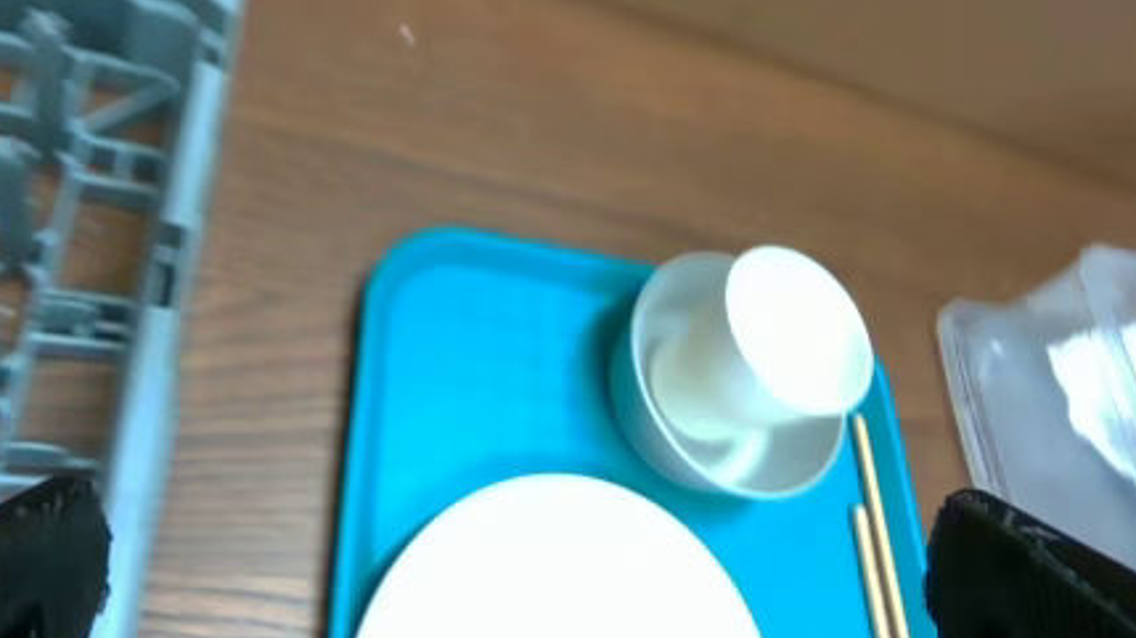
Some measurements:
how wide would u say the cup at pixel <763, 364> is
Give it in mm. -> 97 mm.
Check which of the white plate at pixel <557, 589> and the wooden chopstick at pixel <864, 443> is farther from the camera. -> The wooden chopstick.
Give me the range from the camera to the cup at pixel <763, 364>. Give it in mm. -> 360 mm.
